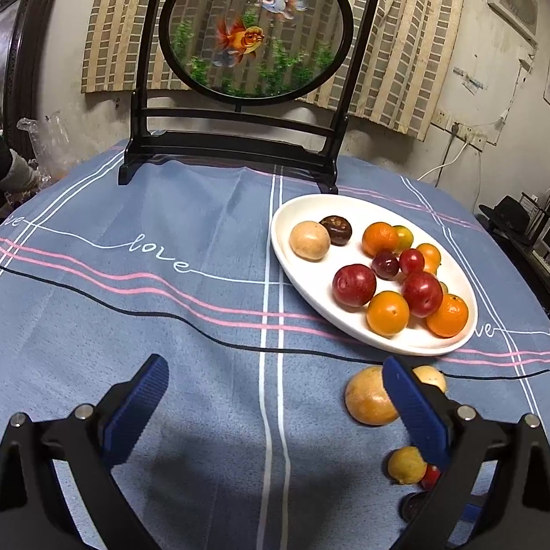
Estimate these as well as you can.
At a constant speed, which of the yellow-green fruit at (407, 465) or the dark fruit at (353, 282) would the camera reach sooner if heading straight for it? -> The yellow-green fruit.
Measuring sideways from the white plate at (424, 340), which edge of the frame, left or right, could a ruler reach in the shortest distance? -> Right.
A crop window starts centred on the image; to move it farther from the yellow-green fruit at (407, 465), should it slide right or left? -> Left.
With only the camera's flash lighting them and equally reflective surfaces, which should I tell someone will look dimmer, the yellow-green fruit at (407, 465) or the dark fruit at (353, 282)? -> The dark fruit.
